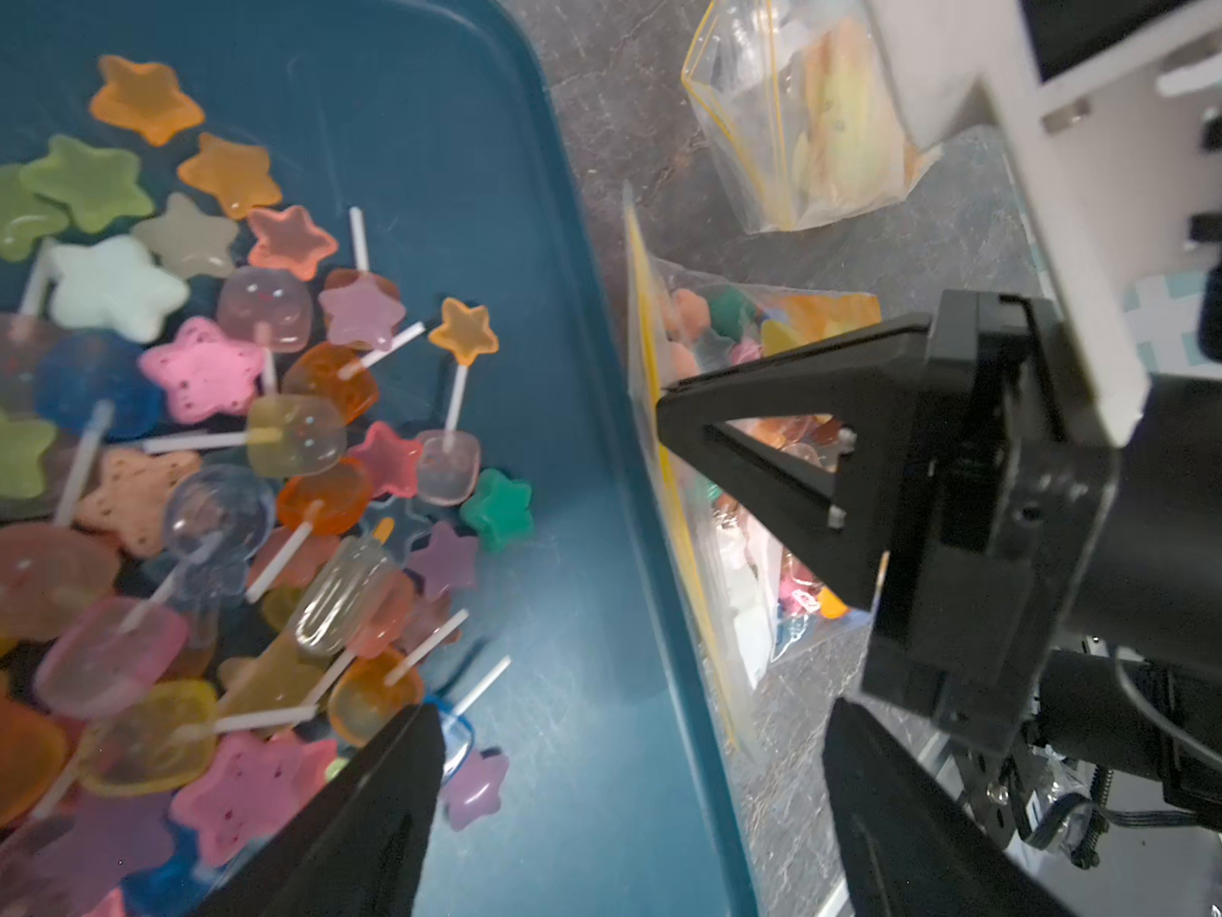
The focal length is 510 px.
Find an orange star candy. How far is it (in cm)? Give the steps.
Location: (140, 100)
Endpoints: (132, 129), (163, 64)
Span in the image = sqrt((163 - 132)**2 + (129 - 64)**2) = 72 px
Actual span ~ 2.1 cm
Depth = focal length * actual span / span in the image = 510 * 2.1 / 72 = 14.9 cm
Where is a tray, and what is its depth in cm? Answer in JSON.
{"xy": [389, 100], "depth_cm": 19.2}
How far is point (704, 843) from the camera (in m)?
0.221
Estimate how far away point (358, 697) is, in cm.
15.9
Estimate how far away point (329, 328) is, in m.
0.168
